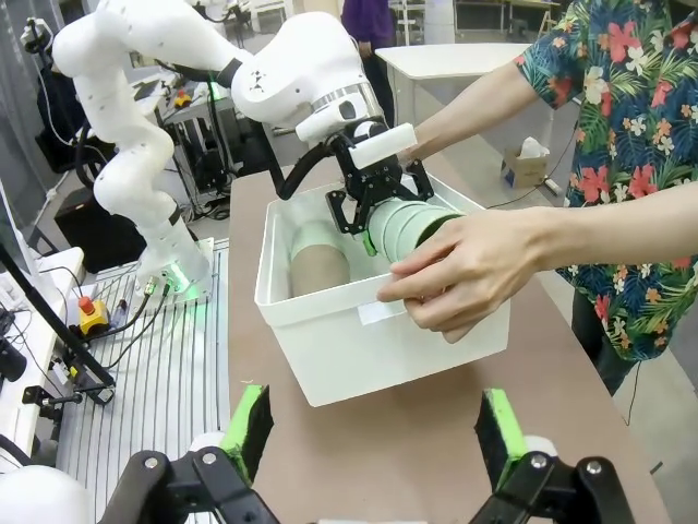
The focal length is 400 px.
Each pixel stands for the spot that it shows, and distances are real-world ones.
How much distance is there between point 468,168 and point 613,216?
8.272 feet

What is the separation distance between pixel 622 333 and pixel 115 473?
105.5 centimetres

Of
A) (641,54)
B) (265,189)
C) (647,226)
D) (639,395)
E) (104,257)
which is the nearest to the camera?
(647,226)

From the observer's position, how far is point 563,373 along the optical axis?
556mm

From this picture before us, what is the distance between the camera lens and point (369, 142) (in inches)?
16.13

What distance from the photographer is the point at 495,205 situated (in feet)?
7.549

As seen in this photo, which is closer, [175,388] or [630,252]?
[630,252]

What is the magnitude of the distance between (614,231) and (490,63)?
1871mm

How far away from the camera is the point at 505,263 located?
0.292 metres

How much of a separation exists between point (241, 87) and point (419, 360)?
0.409 meters

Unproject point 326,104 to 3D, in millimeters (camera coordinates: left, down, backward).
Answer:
(29, -210, -450)

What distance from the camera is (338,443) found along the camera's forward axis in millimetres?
532

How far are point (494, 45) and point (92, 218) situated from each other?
2769 millimetres

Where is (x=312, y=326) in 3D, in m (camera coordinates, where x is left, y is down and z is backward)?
(0.038, 0.054, -0.397)

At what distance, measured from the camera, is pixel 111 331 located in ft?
2.934

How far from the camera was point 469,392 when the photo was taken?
56.4 cm

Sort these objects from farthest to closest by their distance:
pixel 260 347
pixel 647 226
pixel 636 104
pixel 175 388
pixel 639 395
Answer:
pixel 639 395, pixel 175 388, pixel 260 347, pixel 636 104, pixel 647 226

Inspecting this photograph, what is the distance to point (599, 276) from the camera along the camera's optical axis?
0.653 m

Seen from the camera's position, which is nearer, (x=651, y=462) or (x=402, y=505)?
(x=402, y=505)

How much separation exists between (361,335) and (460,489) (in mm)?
270

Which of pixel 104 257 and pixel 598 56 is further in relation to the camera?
pixel 104 257

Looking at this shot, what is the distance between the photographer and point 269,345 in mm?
670

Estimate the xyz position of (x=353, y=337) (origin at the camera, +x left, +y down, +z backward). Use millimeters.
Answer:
(-4, 68, -413)
